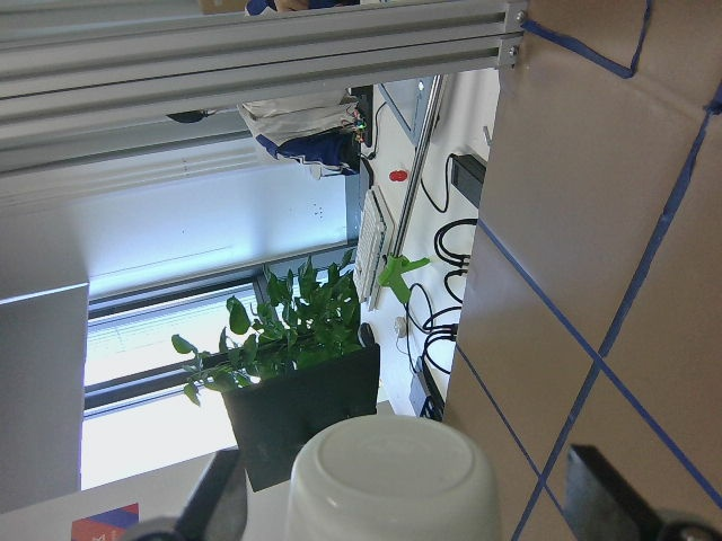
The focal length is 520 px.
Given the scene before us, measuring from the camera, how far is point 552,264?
1.764ft

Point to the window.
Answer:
(152, 336)

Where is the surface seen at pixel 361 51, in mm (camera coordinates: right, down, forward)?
(-2, -187, 447)

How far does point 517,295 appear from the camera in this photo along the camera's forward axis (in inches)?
24.23

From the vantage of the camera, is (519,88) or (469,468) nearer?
(469,468)

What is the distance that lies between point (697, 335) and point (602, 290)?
9.7 cm

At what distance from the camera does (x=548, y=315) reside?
0.56 m

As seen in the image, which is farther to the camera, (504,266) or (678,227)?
(504,266)

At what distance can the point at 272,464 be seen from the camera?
3.965ft

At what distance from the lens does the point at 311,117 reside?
156.5 centimetres

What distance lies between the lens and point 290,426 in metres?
1.12

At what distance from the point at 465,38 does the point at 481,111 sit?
0.925ft

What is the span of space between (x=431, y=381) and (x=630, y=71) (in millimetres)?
896

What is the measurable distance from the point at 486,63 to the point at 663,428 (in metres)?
0.36

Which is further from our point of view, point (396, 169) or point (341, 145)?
point (341, 145)

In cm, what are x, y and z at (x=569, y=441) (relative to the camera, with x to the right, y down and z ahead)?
(22.8, 19.0, 58.2)

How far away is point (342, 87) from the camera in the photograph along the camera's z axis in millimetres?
459

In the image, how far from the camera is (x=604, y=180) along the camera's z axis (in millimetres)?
441
